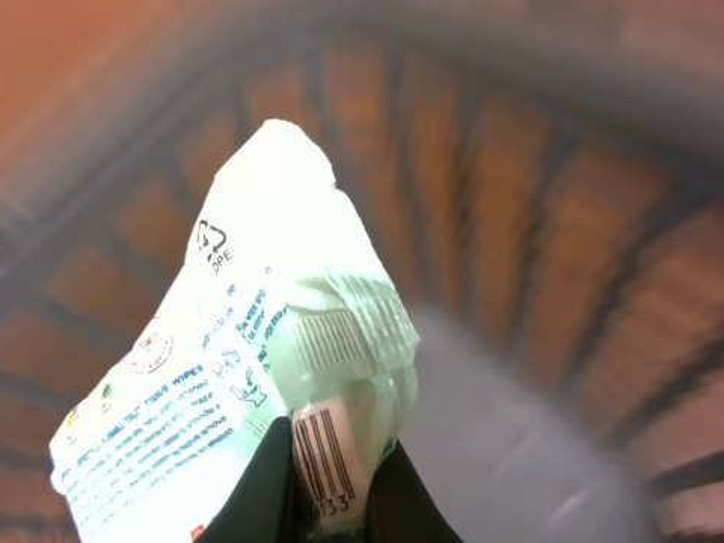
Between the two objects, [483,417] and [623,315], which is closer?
[623,315]

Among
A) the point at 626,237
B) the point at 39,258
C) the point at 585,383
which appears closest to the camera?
the point at 626,237

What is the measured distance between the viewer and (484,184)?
20.0 centimetres

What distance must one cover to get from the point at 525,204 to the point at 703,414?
104 millimetres

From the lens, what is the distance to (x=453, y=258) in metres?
0.27

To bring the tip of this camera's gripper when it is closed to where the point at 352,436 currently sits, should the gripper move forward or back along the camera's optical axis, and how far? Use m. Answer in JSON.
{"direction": "back", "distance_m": 0.022}

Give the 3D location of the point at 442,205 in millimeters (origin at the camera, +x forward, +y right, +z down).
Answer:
(240, 39, -32)

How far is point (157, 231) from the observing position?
208 millimetres

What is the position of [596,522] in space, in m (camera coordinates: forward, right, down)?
(0.295, 0.138, 0.148)

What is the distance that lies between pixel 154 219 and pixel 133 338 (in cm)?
6.4

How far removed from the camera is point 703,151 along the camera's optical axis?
123mm

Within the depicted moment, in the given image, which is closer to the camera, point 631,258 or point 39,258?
point 631,258

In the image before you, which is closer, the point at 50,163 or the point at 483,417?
the point at 50,163

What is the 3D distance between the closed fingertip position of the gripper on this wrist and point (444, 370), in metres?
0.27

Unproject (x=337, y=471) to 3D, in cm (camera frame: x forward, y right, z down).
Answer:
(7.2, -0.4, 2.9)

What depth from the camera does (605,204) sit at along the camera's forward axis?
0.15 meters

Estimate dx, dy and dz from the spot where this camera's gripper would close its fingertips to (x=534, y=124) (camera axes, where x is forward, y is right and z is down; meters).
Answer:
(0.063, 0.061, -0.080)

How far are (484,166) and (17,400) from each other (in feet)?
0.73

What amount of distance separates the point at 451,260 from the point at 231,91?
0.15 m

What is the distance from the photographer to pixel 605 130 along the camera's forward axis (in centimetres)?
13.8

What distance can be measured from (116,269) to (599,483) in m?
0.30

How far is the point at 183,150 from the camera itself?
0.646 ft

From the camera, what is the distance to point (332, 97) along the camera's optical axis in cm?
21.2

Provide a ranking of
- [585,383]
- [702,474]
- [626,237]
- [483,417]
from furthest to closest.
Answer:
1. [483,417]
2. [585,383]
3. [702,474]
4. [626,237]

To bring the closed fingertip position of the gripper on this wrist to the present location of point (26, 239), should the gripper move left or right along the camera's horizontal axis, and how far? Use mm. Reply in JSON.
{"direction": "left", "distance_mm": 121}

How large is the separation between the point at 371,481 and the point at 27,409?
0.695 feet

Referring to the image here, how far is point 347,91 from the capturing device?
0.689 ft
